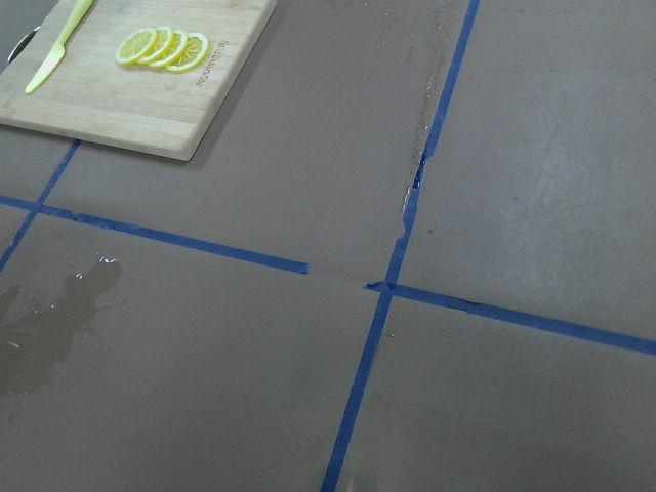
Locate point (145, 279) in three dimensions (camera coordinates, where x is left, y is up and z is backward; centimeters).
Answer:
(17.1, -3.2, -44.1)

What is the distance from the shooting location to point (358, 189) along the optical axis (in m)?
0.433

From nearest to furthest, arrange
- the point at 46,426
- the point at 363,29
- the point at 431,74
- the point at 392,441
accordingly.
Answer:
the point at 392,441
the point at 46,426
the point at 431,74
the point at 363,29

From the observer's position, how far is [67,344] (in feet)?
1.403

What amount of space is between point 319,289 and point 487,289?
0.134m

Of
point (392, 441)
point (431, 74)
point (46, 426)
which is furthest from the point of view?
point (431, 74)

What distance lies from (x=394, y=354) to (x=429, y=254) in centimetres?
8.7

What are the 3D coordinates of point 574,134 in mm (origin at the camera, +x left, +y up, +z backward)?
(-212, 95, -410)

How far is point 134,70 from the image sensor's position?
0.552m

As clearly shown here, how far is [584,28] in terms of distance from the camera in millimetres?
458

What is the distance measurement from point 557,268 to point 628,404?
104 mm

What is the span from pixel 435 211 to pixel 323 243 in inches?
3.94

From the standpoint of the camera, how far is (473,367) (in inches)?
13.53

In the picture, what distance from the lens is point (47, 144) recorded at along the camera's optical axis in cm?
55.6

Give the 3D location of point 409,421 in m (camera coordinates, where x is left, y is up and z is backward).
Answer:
(-0.057, -0.126, -0.337)

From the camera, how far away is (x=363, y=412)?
1.137 ft

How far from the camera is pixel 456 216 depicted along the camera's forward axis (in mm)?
399

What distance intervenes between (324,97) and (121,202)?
236mm

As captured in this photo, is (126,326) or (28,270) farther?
(28,270)

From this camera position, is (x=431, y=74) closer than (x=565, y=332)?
No

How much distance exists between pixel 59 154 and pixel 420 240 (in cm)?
42.3

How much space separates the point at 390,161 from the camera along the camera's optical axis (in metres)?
0.439

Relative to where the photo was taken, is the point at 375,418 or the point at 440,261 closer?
the point at 375,418
